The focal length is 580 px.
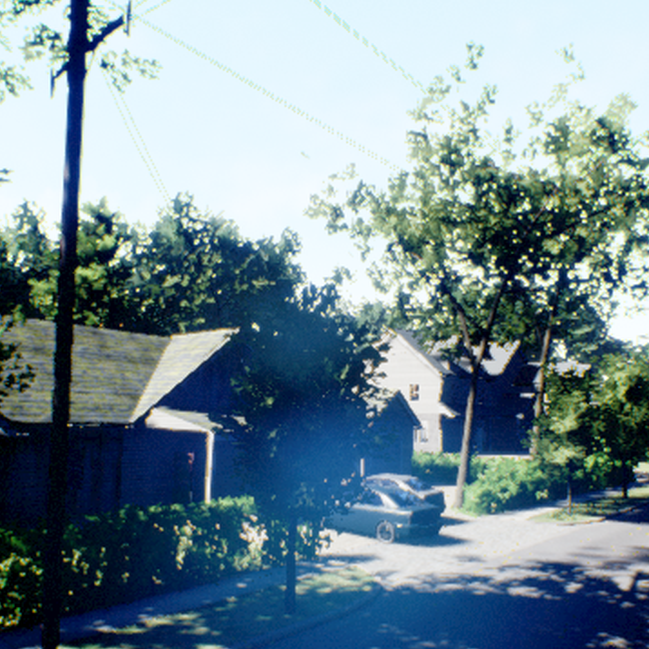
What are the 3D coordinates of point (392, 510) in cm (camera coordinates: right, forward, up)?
(208, 1745, -584)

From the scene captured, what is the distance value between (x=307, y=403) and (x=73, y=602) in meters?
6.28

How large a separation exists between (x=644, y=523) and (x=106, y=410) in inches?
868

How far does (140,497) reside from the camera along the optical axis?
22.5 metres

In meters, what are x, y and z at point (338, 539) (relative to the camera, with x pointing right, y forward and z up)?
(0.41, 18.01, -7.00)

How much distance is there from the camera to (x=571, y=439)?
76.5 ft

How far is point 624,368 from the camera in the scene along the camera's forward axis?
29760mm

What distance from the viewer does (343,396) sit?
10426 millimetres

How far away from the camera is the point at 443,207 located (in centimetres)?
2479

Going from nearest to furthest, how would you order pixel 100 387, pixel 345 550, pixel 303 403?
pixel 303 403 → pixel 345 550 → pixel 100 387

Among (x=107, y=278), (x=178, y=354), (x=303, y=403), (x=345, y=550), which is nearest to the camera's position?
(x=303, y=403)

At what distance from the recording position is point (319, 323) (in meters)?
12.1

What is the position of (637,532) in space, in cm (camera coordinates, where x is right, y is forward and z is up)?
(1151, 2080, -775)

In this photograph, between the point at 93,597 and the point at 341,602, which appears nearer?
the point at 93,597

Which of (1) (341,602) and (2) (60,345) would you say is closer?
(2) (60,345)

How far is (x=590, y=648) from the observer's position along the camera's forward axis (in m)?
9.67

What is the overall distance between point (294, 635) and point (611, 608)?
7.02m

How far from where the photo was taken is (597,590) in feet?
43.4

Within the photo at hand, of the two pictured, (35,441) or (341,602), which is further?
(35,441)

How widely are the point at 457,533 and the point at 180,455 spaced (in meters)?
11.6

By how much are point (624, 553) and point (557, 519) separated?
5.28 meters

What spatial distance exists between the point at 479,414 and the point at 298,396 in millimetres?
44818

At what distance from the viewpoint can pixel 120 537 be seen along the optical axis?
11.0 m
